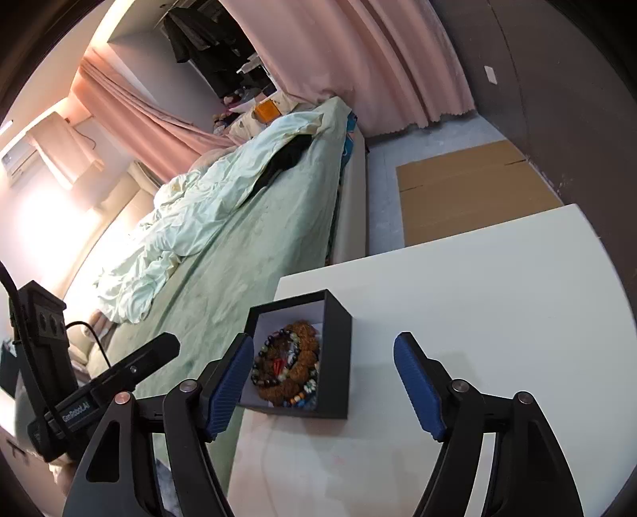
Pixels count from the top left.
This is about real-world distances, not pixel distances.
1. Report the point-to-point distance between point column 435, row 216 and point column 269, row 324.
81.6 centimeters.
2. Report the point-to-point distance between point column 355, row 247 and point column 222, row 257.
38.2 centimeters.
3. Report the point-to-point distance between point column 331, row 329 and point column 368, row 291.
8.1 centimeters.
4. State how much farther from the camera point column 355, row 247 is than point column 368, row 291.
45.1 centimeters.
